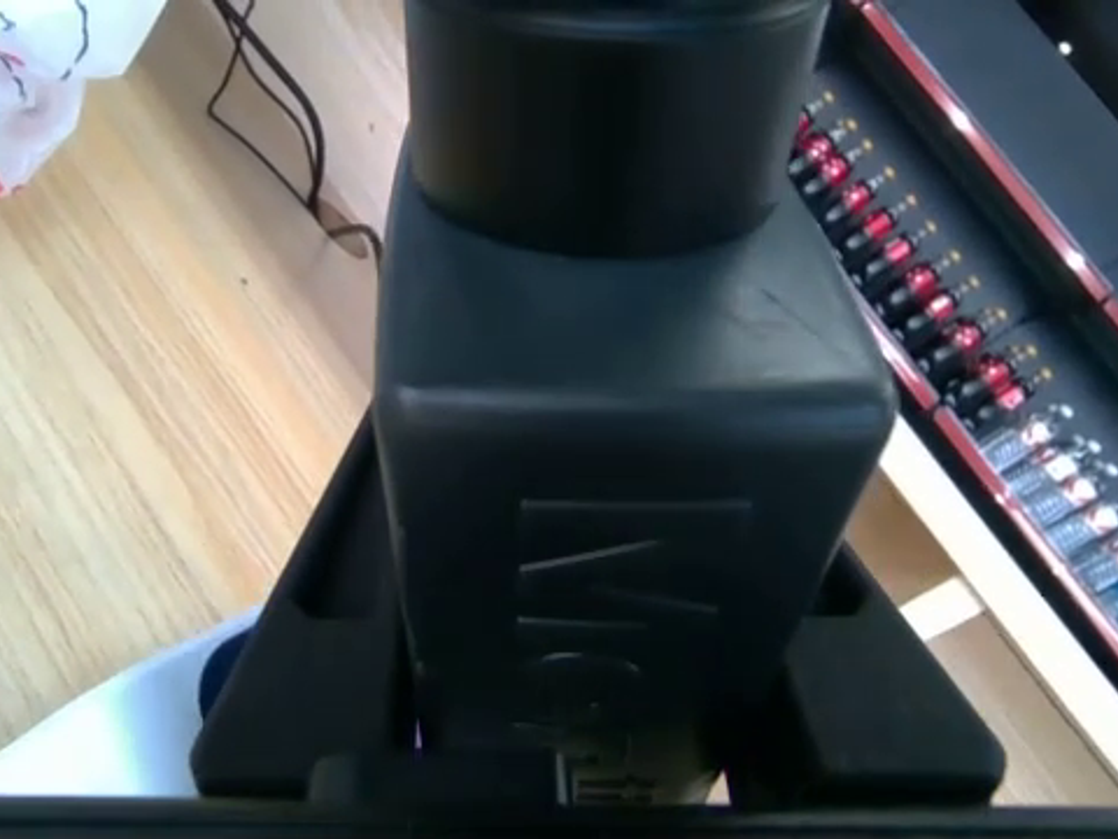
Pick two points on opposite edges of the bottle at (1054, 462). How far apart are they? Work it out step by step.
True size: about 22.8 cm
Endpoints: (1005, 480), (1101, 445)
Size in pixels = sqrt((1101 - 1005)^2 + (480 - 445)^2) = 102 px
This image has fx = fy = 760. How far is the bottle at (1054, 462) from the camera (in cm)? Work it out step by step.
Distance = focal length * true size / size in pixels = 760 * 22.8 / 102 = 169.9 cm
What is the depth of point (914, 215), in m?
1.653
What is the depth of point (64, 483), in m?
0.190
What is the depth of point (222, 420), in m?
0.254
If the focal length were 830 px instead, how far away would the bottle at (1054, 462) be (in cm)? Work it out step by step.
Distance = focal length * true size / size in pixels = 830 * 22.8 / 102 = 185.5 cm
